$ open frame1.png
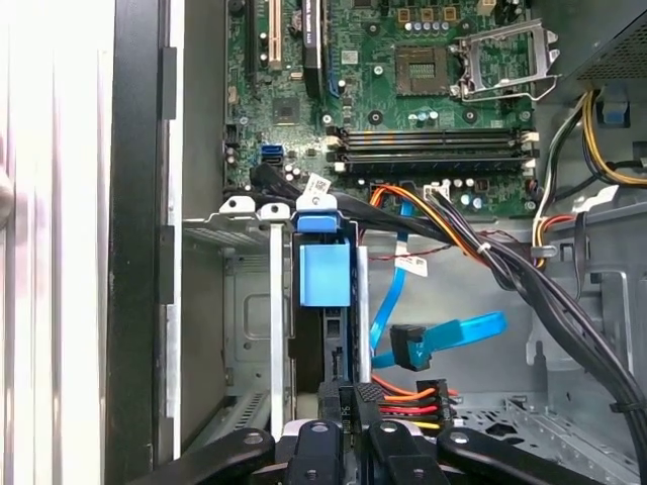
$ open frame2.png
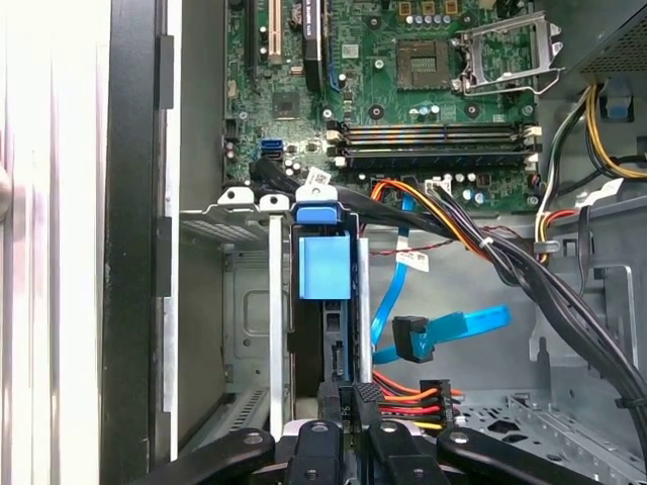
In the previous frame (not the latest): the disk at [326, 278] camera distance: 17.0 centimetres
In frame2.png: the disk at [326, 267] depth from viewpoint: 16.7 centimetres
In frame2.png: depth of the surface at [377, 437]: 10.9 centimetres
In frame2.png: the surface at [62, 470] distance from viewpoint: 32.3 centimetres
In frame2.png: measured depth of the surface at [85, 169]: 33.9 centimetres
